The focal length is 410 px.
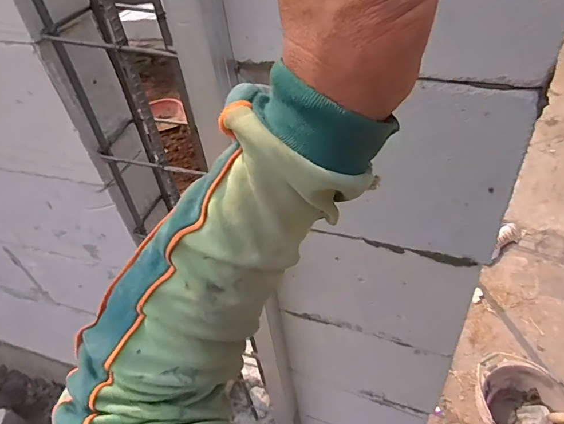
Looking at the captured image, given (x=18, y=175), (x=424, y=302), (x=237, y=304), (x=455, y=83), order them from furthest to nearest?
1. (x=18, y=175)
2. (x=424, y=302)
3. (x=455, y=83)
4. (x=237, y=304)

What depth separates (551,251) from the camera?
5.990 ft

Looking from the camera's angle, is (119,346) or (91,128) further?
(91,128)

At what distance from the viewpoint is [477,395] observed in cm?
125.1

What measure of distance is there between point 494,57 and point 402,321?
37.0 centimetres

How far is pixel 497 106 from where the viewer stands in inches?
12.41

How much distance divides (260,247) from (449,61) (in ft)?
0.73

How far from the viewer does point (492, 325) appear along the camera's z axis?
1584 mm

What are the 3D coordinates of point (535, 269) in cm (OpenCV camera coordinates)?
(111.2, 24.9, 175.2)

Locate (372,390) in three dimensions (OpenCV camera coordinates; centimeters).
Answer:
(16.0, 31.0, 71.8)

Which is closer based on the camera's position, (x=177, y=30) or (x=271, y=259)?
(x=271, y=259)

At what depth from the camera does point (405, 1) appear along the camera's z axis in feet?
0.46

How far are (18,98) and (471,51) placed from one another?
53.8 centimetres

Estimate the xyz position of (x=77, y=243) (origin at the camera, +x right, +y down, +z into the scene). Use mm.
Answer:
(-351, 54, 734)

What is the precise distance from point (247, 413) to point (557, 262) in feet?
4.88

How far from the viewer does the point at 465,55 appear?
12.03 inches

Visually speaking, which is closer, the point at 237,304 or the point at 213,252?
the point at 213,252

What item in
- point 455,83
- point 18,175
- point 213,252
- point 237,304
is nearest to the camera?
point 213,252

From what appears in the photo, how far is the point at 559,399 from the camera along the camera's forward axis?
1.23 metres

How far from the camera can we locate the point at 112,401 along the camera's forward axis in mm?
240

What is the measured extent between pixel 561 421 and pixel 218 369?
1331 millimetres

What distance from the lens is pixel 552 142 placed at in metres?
2.23

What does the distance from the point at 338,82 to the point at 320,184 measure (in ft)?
0.14
